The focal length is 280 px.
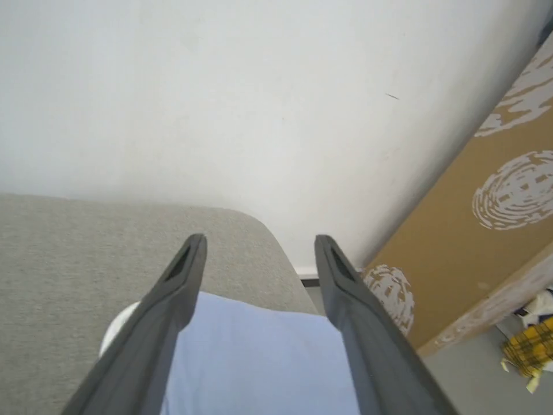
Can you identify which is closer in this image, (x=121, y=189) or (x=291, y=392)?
(x=291, y=392)

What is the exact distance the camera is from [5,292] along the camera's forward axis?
0.219 meters

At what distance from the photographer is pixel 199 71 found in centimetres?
41.4

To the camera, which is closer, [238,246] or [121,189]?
[238,246]

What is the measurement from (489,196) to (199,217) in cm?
56.3

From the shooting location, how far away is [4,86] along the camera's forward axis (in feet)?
1.089

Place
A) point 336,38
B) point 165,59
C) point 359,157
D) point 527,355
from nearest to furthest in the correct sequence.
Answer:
point 165,59 → point 336,38 → point 359,157 → point 527,355

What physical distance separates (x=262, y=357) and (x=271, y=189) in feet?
1.293

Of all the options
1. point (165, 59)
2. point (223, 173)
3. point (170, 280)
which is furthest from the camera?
point (223, 173)

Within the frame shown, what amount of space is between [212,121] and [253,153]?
3.93 inches

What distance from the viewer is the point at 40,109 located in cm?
36.2

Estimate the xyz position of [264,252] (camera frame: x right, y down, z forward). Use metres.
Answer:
(-0.017, 0.064, 0.401)

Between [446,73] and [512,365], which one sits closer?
[446,73]

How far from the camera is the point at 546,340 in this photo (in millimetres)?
700

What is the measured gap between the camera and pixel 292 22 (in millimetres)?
424

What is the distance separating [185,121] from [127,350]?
0.440m

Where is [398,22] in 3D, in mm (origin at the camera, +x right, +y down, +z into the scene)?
(207, -314, 481)

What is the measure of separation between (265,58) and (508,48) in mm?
547

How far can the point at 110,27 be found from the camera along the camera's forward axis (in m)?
0.342

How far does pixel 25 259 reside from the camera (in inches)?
9.88

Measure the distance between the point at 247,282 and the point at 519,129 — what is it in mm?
608

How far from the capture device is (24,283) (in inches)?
9.14

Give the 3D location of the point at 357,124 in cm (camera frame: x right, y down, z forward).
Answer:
(16.4, -17.0, 58.5)
